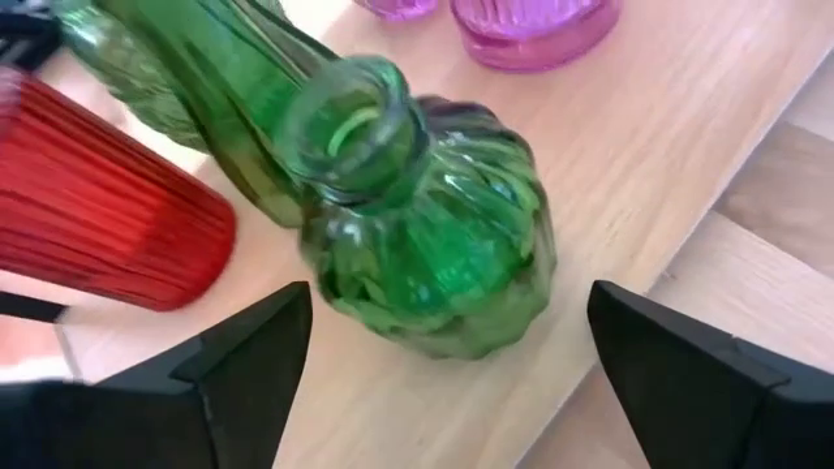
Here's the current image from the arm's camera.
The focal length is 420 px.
[request] How do I get the red vase at (117, 227) to the location of the tall green vase at (239, 60)? Answer in camera directions: left/right, up/down, forward/back. Use inches.
[reply] Right by 2.8 inches, up by 2.1 inches, back by 1.7 inches.
[request] Direction check: does moving the pink fluted vase at (525, 34) to the tall green vase at (239, 60) mean going left or right in the image?
[reply] Left.
[request] The red vase at (117, 227) doesn't move. Which direction in the frame, up or down, does the pink fluted vase at (525, 34) have to travel to reach it?
[reply] Down.
